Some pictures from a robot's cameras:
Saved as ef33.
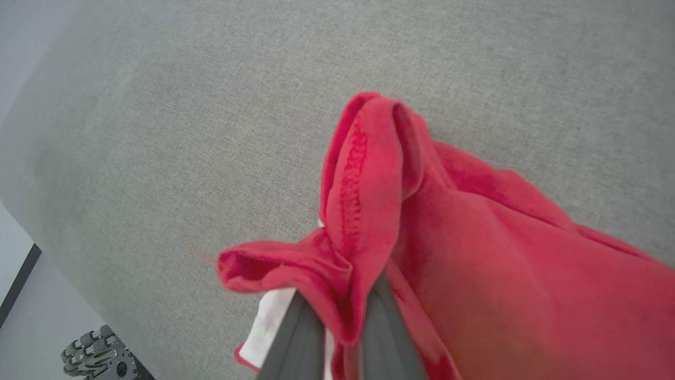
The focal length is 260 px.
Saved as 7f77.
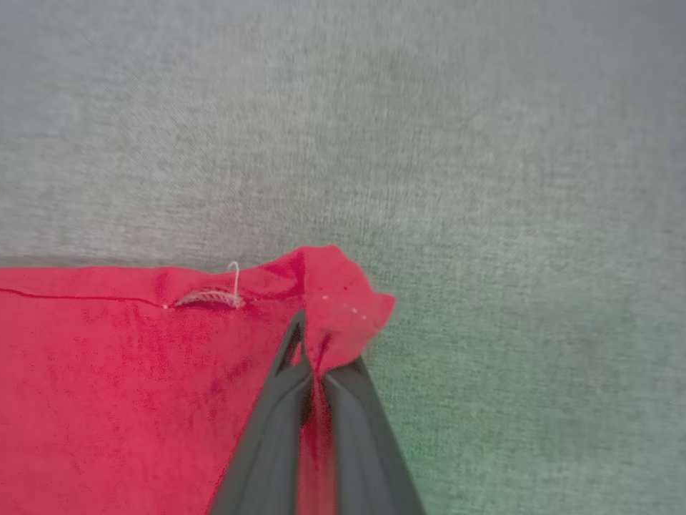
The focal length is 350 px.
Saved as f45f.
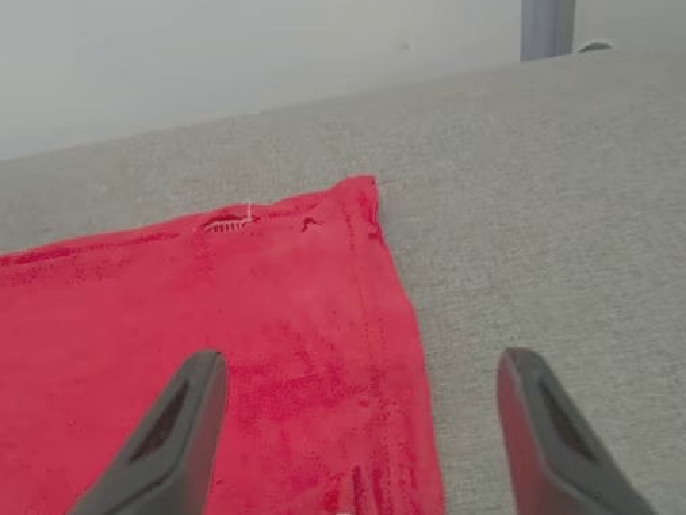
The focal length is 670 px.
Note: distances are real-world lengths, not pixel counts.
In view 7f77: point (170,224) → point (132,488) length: 91 mm
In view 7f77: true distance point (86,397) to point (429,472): 118 mm
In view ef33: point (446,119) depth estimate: 163 mm
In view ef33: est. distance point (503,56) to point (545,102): 41 mm
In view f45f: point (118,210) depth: 334 mm
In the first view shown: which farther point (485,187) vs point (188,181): point (188,181)
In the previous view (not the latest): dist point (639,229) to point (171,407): 180 mm
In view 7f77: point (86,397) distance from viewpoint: 110 mm
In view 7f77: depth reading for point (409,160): 139 mm
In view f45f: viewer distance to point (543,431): 89 mm
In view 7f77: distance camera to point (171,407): 111 mm
